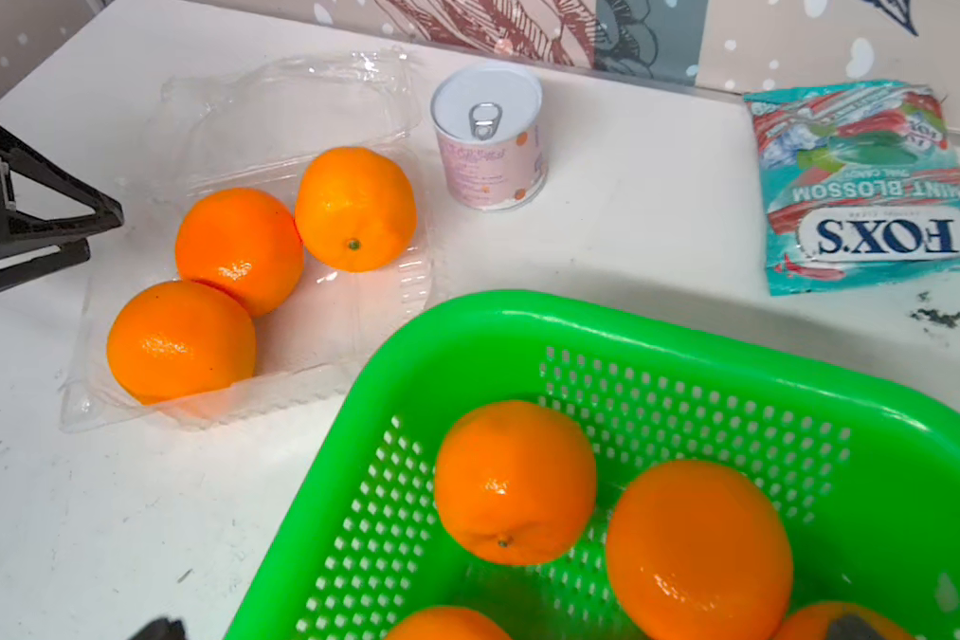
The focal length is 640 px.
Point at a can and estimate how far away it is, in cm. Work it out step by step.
Pixel: (486, 104)
Opposite edges: (438, 139), (539, 133)
Size in the image = sqrt((539 - 438)^2 + (139 - 133)^2) = 101 px
Physical size: about 6.5 cm
Distance from the camera = focal length * physical size / size in the image = 640 * 6.5 / 101 = 41.2 cm
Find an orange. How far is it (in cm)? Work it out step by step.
Pixel: (695, 550)
Opposite edges: (648, 636), (752, 484)
Size in the image = sqrt((752 - 648)^2 + (636 - 484)^2) = 184 px
Physical size: about 7.2 cm
Distance from the camera = focal length * physical size / size in the image = 640 * 7.2 / 184 = 25.0 cm
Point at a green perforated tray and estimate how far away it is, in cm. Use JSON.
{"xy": [929, 535], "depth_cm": 24.7}
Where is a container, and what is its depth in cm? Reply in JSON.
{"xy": [234, 132], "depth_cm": 52.7}
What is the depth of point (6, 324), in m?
0.44
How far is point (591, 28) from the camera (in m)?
0.54
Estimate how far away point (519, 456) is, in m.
0.27
